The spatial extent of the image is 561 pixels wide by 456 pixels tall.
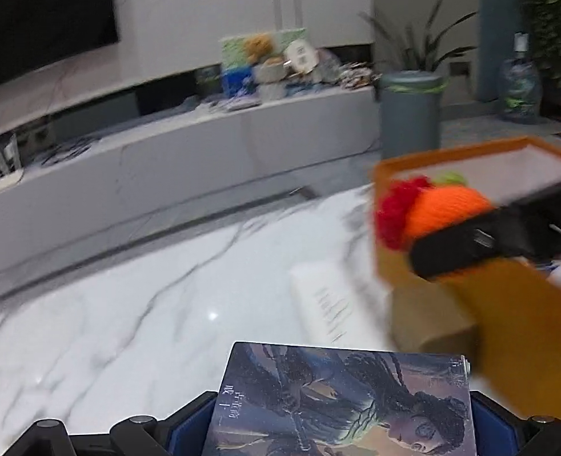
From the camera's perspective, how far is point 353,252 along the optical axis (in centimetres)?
45.6

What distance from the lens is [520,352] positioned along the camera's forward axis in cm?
22.6

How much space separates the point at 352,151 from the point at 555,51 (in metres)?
1.52

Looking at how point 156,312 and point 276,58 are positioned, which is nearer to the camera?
point 156,312

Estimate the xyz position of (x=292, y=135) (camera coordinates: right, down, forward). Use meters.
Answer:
(0.043, -0.381, 1.736)

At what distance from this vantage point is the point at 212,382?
1.053ft

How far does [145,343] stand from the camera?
14.77 inches

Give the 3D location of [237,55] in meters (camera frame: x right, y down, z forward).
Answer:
(-0.199, -0.740, 1.726)

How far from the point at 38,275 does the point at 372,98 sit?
4.971 ft

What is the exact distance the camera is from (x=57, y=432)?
84 mm

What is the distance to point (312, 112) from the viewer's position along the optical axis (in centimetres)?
172.3

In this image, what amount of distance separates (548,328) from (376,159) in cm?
166.8

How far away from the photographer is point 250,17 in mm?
1699

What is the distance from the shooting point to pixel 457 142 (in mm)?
1942

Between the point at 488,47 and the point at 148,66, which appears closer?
the point at 148,66

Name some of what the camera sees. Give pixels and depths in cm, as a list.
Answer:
- card box [345,416]: 11.5 cm

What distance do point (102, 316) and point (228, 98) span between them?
1.53 metres

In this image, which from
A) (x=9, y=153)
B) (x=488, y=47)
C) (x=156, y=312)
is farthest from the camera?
(x=488, y=47)
